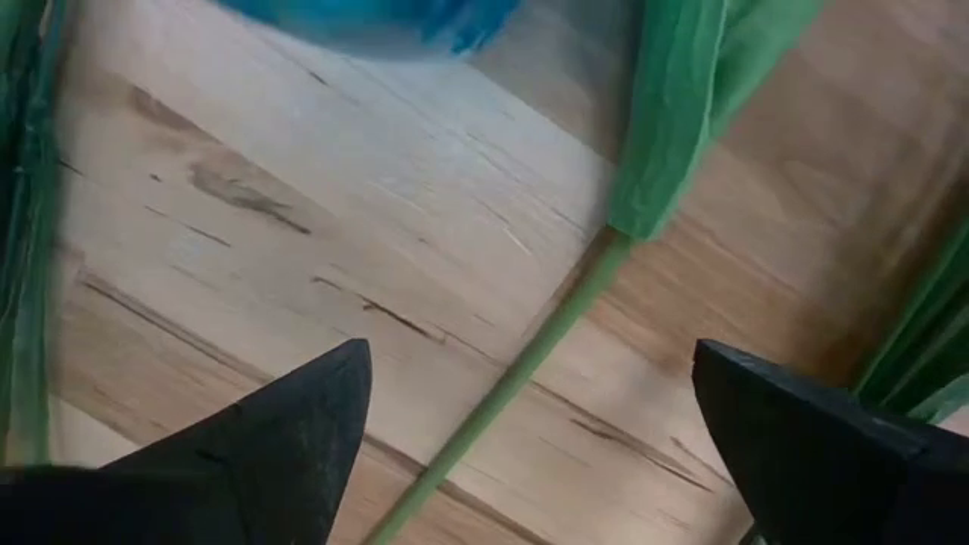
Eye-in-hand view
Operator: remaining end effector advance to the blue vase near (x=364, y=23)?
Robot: Approx. 0.6 in.
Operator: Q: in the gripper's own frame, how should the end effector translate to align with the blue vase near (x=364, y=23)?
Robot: 1.5 in to the left and 2.7 in up, roughly.
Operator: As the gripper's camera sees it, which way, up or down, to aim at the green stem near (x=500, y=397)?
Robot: In the picture, down.
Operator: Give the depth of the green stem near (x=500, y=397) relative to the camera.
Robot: I'd say 4.7 in.
